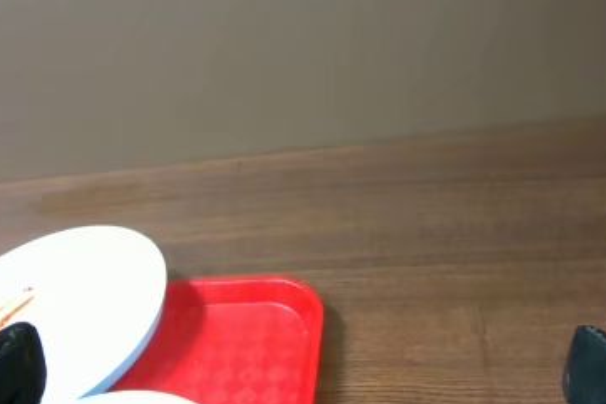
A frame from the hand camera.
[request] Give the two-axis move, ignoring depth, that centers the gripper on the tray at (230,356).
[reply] 5.0 centimetres left, 19.8 centimetres down
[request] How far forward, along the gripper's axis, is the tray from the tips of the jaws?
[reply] ~19.4 centimetres
